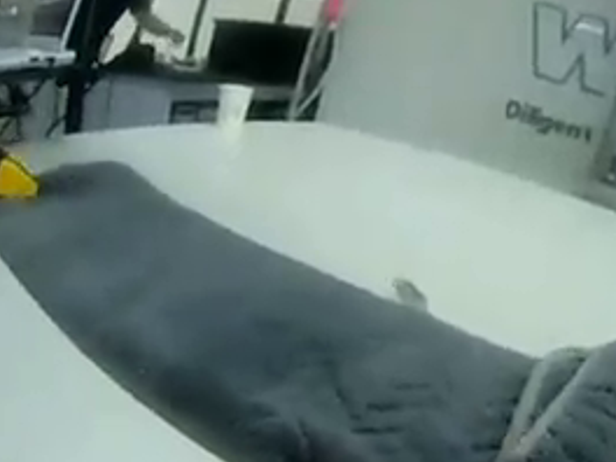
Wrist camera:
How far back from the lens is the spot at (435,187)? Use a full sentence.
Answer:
In camera coordinates, the spot at (435,187) has a depth of 30.0 in.
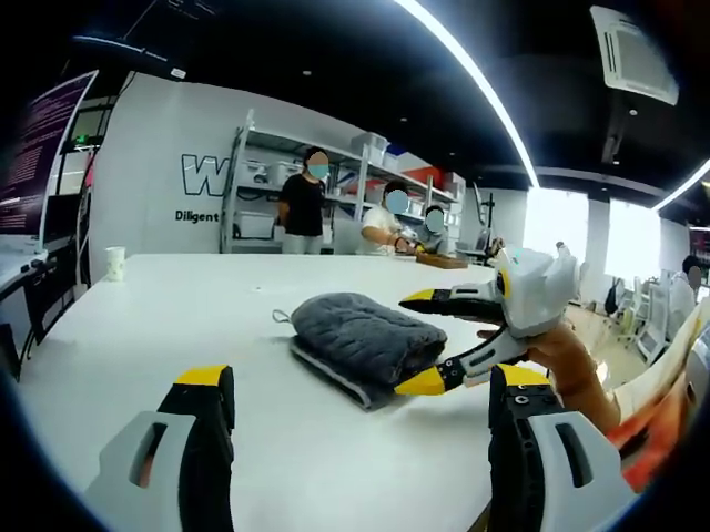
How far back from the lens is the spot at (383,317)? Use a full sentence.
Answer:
In camera coordinates, the spot at (383,317) has a depth of 12.1 in.
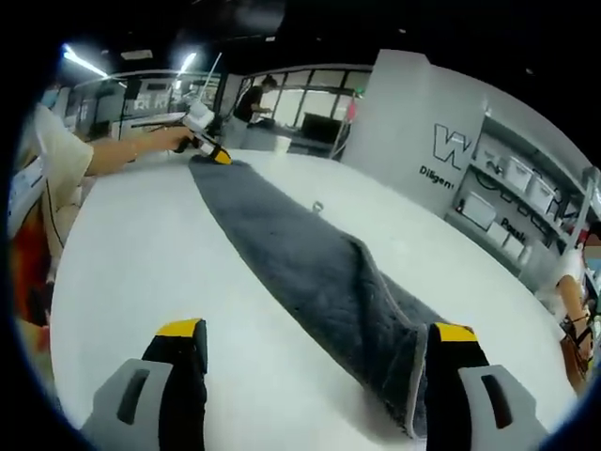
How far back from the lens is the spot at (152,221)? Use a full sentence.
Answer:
In camera coordinates, the spot at (152,221) has a depth of 9.0 in.
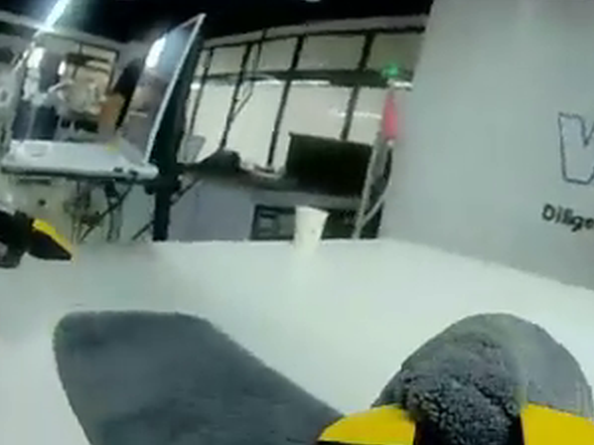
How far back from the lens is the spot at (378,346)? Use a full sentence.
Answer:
In camera coordinates, the spot at (378,346) has a depth of 17.7 in.
